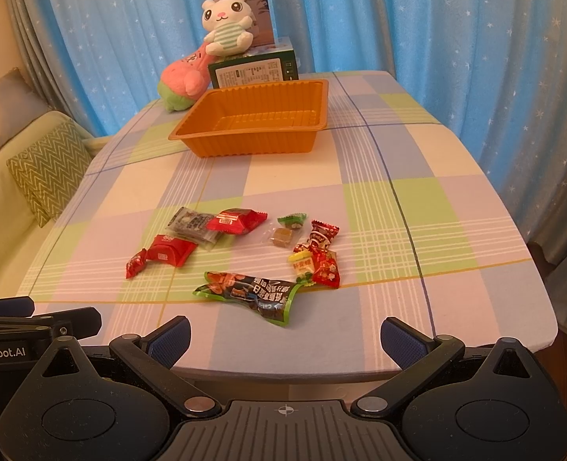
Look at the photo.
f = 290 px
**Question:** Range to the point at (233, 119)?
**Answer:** 61.6 centimetres

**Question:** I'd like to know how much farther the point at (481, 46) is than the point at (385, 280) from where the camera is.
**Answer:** 33.2 centimetres

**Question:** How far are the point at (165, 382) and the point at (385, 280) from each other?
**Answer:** 27.5 centimetres

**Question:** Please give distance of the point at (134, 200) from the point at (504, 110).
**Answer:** 115.2 centimetres

